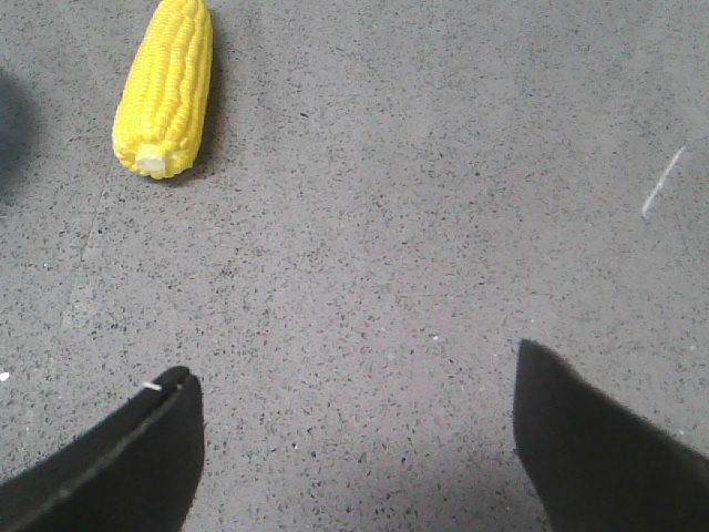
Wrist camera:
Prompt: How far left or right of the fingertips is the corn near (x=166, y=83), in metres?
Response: 0.116 meters to the left

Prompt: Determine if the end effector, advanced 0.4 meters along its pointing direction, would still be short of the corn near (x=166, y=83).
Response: no

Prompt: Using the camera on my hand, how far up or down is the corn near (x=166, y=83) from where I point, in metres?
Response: 0.050 meters up

